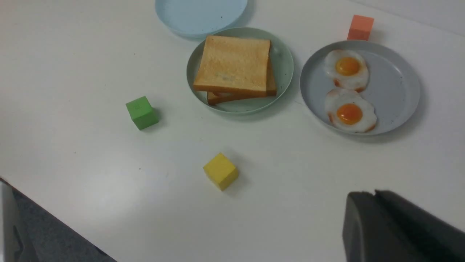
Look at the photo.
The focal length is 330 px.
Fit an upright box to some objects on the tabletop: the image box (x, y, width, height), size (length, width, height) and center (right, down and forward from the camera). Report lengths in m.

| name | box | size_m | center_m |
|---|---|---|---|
| yellow cube | [203, 153, 35, 38] | [0.038, 0.038, 0.035] | [-0.016, 0.063, 0.482] |
| green cube | [126, 96, 33, 34] | [0.037, 0.036, 0.034] | [-0.147, -0.028, 0.547] |
| gray plate | [300, 40, 120, 95] | [0.183, 0.168, 0.016] | [0.208, -0.076, 0.544] |
| orange block | [347, 15, 27, 25] | [0.036, 0.035, 0.039] | [0.224, -0.175, 0.583] |

